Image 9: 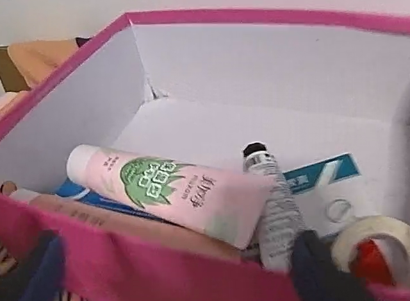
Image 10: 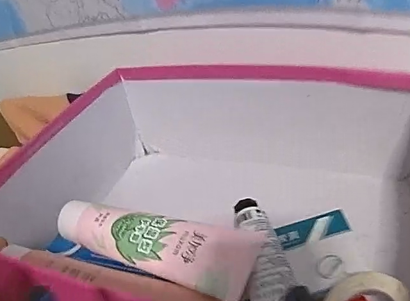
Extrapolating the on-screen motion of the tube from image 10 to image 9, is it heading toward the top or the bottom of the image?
The top
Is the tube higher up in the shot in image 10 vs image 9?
No
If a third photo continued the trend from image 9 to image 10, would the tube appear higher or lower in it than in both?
Lower
